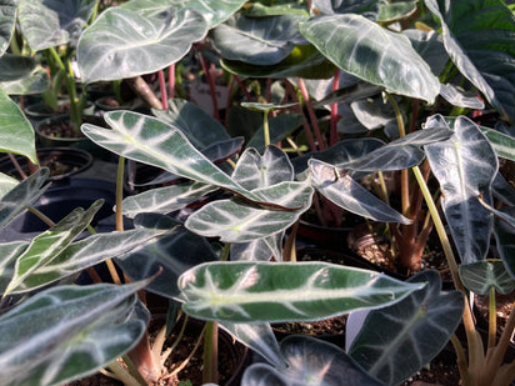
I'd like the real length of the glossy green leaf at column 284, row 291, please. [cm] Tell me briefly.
Looks like 16.5 centimetres.

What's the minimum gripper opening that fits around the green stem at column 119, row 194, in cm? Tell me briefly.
0.5 centimetres wide.

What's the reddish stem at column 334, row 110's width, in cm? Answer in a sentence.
It's about 0.7 centimetres across.

